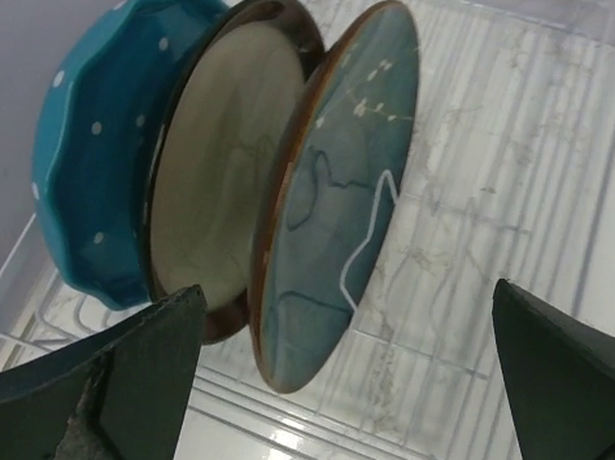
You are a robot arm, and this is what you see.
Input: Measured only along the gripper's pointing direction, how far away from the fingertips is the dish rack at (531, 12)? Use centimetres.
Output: 35.7
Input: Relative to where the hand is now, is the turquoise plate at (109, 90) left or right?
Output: left
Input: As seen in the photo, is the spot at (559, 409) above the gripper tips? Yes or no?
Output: no
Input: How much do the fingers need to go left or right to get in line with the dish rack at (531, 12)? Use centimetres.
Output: 16.1 right
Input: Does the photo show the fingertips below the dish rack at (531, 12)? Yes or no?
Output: yes
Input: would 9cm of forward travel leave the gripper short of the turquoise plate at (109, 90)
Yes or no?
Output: yes
